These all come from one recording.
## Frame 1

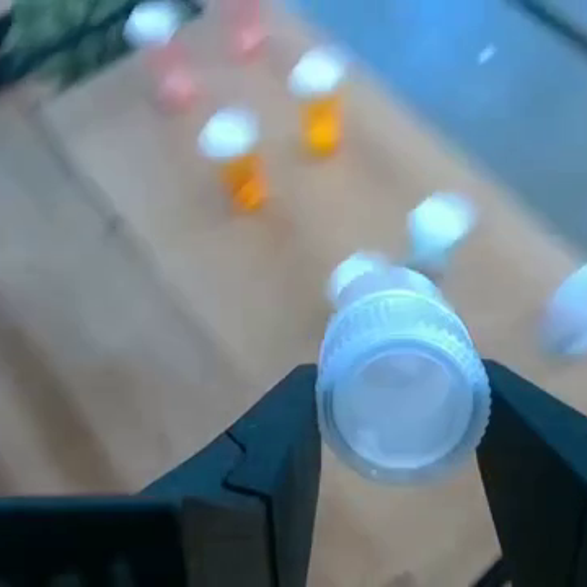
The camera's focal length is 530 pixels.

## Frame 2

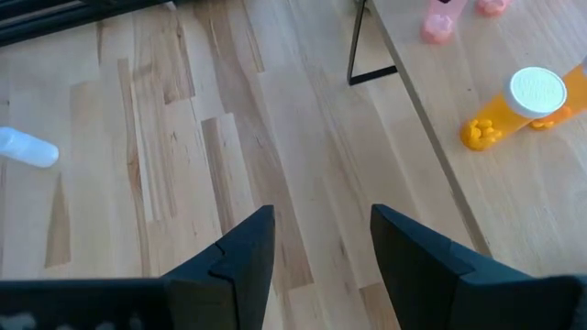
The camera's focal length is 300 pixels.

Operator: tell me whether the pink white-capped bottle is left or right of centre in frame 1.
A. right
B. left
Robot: B
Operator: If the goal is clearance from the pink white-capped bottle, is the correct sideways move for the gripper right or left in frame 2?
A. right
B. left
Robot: B
